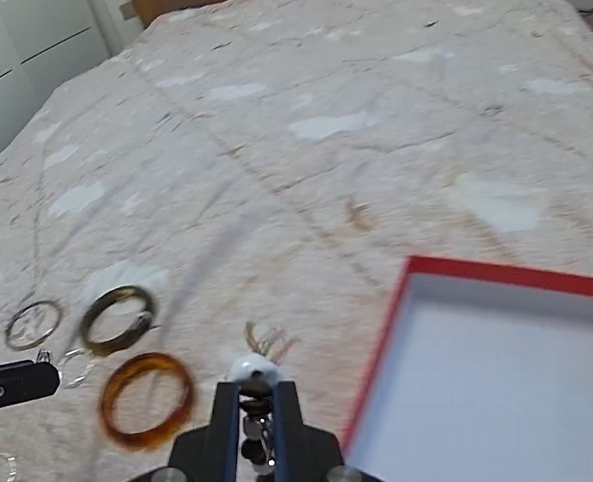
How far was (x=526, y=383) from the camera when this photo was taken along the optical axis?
23.4 cm

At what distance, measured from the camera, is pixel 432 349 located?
27.1 cm

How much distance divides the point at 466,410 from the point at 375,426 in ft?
0.19

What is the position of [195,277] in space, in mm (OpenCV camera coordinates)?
(-88, 31, 371)

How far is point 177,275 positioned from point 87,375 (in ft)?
0.39

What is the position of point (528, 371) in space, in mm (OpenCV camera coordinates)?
(149, 79, 240)

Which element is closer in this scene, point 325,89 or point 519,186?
point 519,186

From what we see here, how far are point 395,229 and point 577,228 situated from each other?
16.3 centimetres

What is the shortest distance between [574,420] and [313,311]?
19.8cm

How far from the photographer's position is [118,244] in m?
0.45

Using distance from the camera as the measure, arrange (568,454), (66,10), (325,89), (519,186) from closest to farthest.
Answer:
(568,454), (519,186), (325,89), (66,10)

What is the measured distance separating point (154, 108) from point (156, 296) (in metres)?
0.56

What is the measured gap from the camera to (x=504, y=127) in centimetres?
47.9

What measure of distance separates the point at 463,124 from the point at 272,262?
313 mm

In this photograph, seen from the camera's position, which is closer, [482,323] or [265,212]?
[482,323]

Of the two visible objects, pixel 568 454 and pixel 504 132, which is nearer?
pixel 568 454

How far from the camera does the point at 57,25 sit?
151.0cm

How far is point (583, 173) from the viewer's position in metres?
0.37

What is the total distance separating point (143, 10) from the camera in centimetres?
168.0

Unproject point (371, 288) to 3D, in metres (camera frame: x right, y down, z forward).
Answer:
(0.056, 0.035, 0.321)

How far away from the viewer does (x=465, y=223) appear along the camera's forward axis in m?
0.35

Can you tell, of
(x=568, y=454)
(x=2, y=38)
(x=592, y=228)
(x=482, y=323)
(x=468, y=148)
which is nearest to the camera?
(x=568, y=454)

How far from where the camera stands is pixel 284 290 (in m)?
0.34
